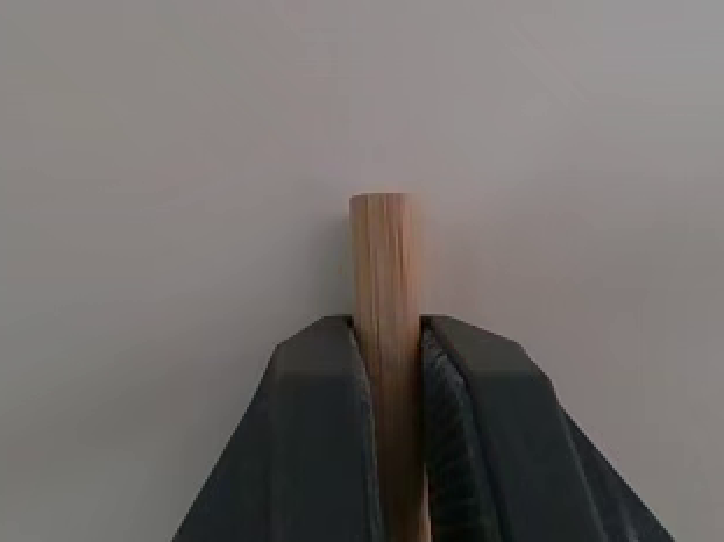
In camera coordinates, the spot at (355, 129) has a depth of 4.5 inches.
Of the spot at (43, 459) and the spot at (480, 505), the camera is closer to the spot at (480, 505).
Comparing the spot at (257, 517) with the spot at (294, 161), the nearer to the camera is the spot at (257, 517).
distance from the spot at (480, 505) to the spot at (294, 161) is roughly 2.2 inches
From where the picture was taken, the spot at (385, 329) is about 3.8 inches away.
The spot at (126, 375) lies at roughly 4.1 inches from the camera.
